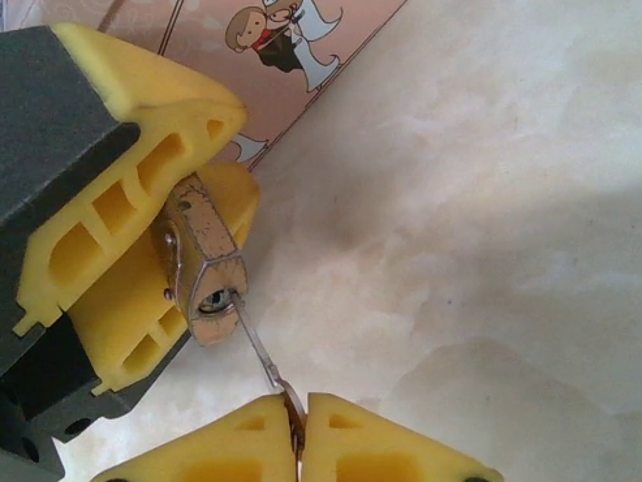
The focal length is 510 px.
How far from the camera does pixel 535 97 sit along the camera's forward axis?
0.395 feet

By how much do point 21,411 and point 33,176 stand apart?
5.8 centimetres

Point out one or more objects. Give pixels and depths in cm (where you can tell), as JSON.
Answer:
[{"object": "key", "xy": [270, 364]}, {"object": "padlock", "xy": [201, 269], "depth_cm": 9.6}]

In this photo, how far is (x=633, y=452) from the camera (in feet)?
0.305

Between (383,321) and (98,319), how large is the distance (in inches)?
2.74

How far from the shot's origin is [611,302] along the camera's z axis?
0.101 m

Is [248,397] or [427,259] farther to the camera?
[248,397]

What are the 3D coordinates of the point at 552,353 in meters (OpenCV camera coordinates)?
(0.046, 0.023, 0.105)

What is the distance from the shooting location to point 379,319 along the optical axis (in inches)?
5.30

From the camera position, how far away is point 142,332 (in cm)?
11.7

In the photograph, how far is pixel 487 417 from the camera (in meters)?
0.111

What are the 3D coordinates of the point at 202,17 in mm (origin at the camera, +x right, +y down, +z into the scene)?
(-31, -59, 132)

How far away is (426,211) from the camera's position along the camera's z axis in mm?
133

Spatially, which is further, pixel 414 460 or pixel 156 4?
pixel 156 4

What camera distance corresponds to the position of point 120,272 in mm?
117

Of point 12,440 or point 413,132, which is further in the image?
point 413,132

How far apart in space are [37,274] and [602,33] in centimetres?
12.4
